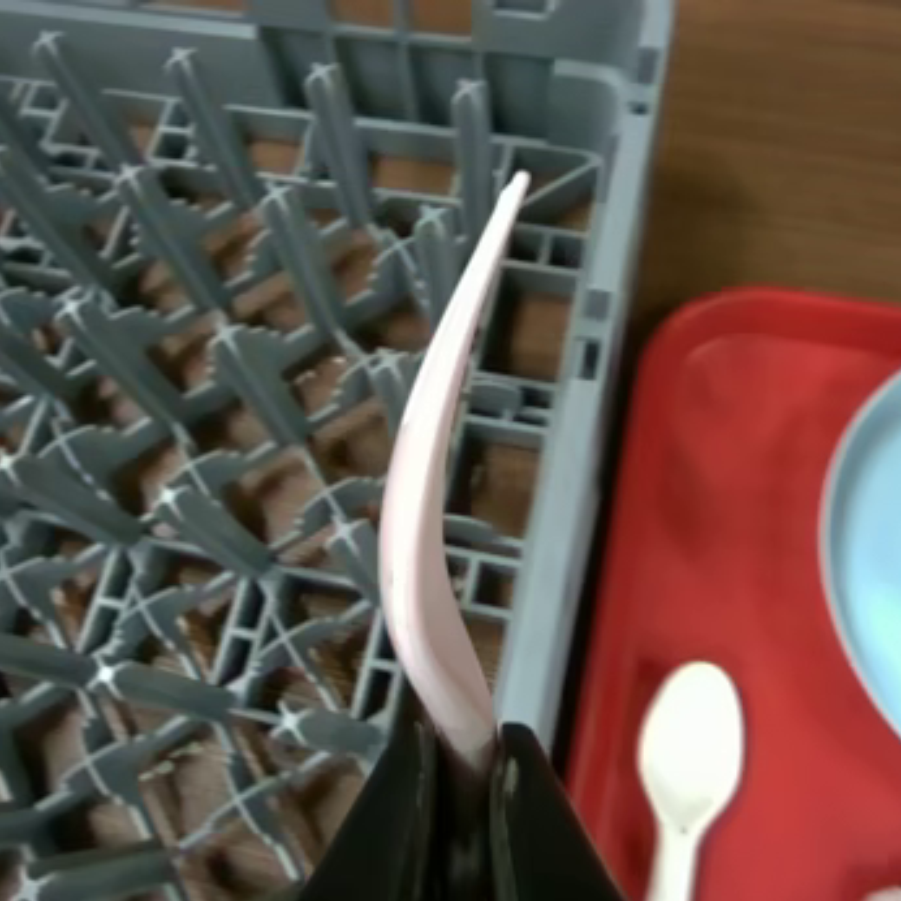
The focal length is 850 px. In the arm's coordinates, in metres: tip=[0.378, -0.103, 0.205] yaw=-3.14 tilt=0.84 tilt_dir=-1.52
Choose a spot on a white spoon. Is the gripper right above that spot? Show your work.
White spoon: pixel (693, 717)
Going straight down, the gripper lands at: (496, 797)
Offset right in the picture ≈ 0.067 m
Offset up in the picture ≈ 0.026 m
Picture right, in the arm's axes = (cos(yaw), sin(yaw)) = (cos(-3.14), sin(-3.14)) = (-1.000, -0.002)
Picture up, in the arm's axes = (-sin(yaw), cos(yaw)) = (0.002, -1.000)
Move = offset right × picture right + offset up × picture up = 0.067 × (-1.000, -0.002) + 0.026 × (0.002, -1.000) = (-0.067, -0.026) m
New position = tip + move = (0.378, -0.103) + (-0.067, -0.026) = (0.311, -0.129) m
Distance to move = √((-0.067)² + (-0.026)²) = 0.072 m
Lined up (within 0.02 m)? 0.072 ≥ 0.02, so no
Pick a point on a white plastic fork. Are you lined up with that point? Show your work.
White plastic fork: pixel (423, 610)
Going straight down, the gripper lands at: (496, 797)
Offset right in the picture ≈ -0.004 m
Offset up in the picture ≈ 0.015 m
Picture right, in the arm's axes = (cos(yaw), sin(yaw)) = (cos(-3.14), sin(-3.14)) = (-1.000, -0.002)
Picture up, in the arm's axes = (-sin(yaw), cos(yaw)) = (0.002, -1.000)
Move = offset right × picture right + offset up × picture up = -0.004 × (-1.000, -0.002) + 0.015 × (0.002, -1.000) = (0.004, -0.015) m
New position = tip + move = (0.378, -0.103) + (0.004, -0.015) = (0.382, -0.118) m
Distance to move = √(0.004² + (-0.015)²) = 0.016 m
Lined up (within 0.02 m)? 0.016 < 0.02, so yes
